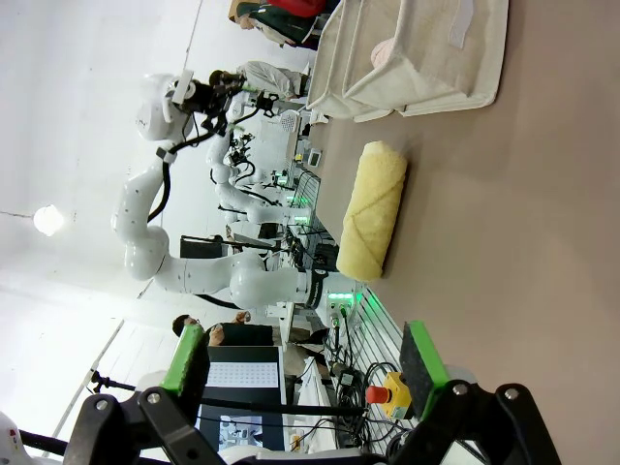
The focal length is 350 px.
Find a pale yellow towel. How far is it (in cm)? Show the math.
Pixel: (373, 207)
Edges: (354, 279), (389, 145)
Apparent span = sqrt((389 - 354)^2 + (279 - 145)^2) = 138 px
Real span ≈ 22.8 cm
Depth = focal length * real span / apparent span = 350 * 22.8 / 138 = 57.8 cm
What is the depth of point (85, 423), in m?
0.071
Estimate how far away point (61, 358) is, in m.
2.698
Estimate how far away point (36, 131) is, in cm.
350.1
